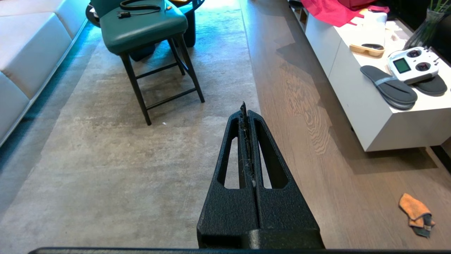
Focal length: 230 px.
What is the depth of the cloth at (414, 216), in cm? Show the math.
True span ≈ 10.0 cm
Opposite edges: (408, 221), (426, 207)
Span in pixels = √((426 − 408)² + (221 − 207)²) = 23 px
Distance = focal length × true span / span in pixels = 230 × 10.0 / 23 = 100.0 cm
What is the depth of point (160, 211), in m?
1.150
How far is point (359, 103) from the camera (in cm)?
113.7
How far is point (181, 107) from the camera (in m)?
1.588
